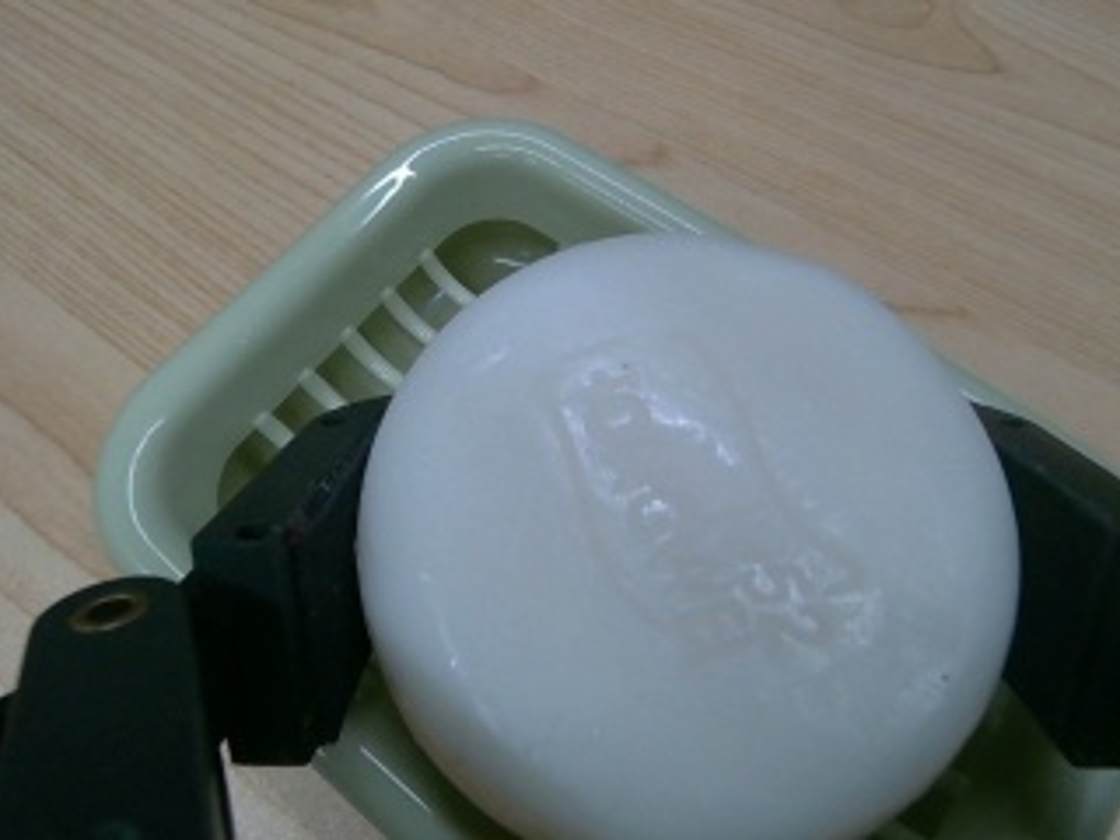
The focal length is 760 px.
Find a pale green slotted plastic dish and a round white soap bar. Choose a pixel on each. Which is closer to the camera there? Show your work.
Pale green slotted plastic dish: pixel (491, 194), depth ≈ 11.8 cm
Round white soap bar: pixel (687, 551), depth ≈ 6.4 cm
Compare the depths: 6.4 < 11.8
Answer: round white soap bar
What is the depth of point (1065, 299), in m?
0.14
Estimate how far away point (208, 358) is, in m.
0.10
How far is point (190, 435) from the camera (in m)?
0.10
